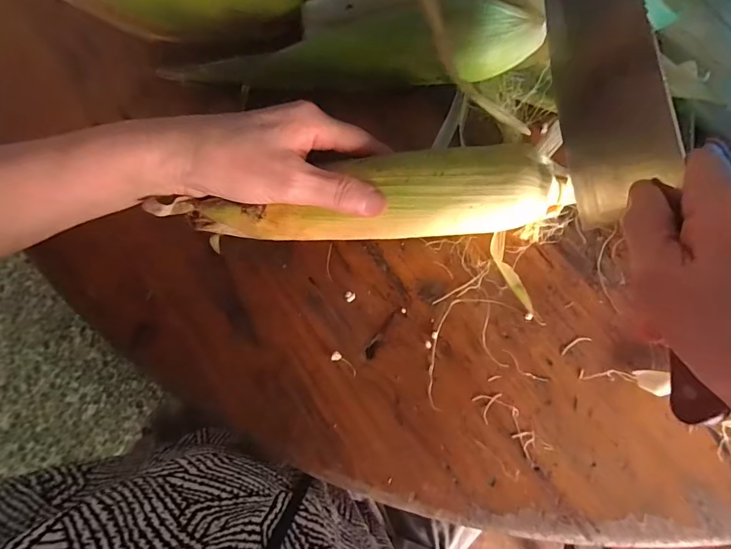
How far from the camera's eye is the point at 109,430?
1.076m

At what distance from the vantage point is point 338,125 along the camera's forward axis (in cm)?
27.1

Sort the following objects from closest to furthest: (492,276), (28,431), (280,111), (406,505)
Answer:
(280,111) → (406,505) → (492,276) → (28,431)

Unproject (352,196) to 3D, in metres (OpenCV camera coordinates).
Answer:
(-0.007, -0.046, 0.257)

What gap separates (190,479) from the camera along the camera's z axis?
0.268 m

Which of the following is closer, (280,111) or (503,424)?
(280,111)

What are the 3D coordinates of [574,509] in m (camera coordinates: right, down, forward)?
(0.144, 0.162, 0.297)

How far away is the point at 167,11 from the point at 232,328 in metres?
0.251

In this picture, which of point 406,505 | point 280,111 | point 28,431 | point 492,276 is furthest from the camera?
point 28,431

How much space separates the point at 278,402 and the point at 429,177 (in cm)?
18.9

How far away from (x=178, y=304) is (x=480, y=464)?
0.247 meters

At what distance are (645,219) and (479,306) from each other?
132 millimetres

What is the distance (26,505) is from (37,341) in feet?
3.678

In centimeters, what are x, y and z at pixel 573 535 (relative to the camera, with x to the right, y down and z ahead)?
(14.2, 17.8, 29.4)

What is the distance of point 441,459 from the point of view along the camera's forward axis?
11.82 inches

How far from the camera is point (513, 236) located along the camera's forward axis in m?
0.335

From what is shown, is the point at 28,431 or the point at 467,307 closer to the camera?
the point at 467,307

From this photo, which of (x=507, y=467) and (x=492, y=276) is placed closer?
(x=507, y=467)

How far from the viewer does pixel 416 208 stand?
28.0 cm

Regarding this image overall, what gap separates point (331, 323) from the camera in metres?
0.319

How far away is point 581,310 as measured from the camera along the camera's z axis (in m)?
0.326

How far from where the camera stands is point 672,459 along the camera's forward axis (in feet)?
1.000

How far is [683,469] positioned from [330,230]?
29.9 centimetres
